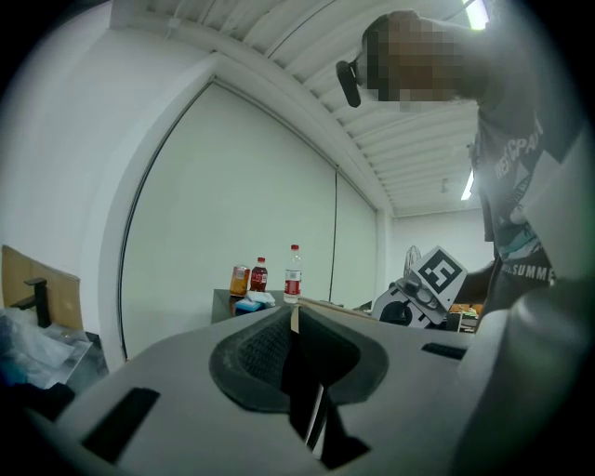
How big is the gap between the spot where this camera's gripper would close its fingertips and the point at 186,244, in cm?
83.7

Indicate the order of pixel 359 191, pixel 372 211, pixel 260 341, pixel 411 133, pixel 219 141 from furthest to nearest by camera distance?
1. pixel 372 211
2. pixel 359 191
3. pixel 411 133
4. pixel 219 141
5. pixel 260 341

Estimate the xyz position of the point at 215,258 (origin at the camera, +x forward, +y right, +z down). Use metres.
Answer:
(0.770, -0.489, 0.128)

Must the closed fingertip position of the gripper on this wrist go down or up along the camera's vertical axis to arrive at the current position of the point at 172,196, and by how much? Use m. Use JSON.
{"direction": "up", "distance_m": 0.287}

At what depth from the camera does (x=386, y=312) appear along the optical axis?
0.22 metres

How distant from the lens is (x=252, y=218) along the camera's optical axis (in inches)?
37.87

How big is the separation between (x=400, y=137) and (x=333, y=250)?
187.6 cm

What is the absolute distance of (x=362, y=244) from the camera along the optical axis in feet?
7.32

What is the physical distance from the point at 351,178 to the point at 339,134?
785mm

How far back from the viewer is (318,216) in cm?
146.9

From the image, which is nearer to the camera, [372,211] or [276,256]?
[276,256]

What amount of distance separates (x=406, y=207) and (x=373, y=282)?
2.40 m

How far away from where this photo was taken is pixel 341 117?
141.5 centimetres

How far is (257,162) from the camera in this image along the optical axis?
102.1 cm

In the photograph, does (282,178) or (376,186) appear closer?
(282,178)

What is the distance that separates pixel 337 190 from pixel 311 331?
1.97 m

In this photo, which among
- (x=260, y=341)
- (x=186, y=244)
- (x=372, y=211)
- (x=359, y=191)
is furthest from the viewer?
(x=372, y=211)

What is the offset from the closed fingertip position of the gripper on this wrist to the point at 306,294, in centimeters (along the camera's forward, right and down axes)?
(113.7, 8.2, 47.3)

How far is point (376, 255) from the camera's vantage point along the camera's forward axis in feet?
9.04

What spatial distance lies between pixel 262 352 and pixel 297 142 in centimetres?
170.9

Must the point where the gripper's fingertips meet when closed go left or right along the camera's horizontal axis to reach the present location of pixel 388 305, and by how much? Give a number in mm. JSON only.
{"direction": "right", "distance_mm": 158}

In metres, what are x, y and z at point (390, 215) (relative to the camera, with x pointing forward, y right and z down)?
(3.317, 2.488, -0.601)

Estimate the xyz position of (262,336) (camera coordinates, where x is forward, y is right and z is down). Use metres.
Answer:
(0.073, -0.020, 0.059)

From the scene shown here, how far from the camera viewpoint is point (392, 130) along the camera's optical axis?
4.565 ft

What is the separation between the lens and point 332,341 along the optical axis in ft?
0.23

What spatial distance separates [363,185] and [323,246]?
1601 millimetres

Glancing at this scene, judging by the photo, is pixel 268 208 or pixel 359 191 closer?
pixel 268 208
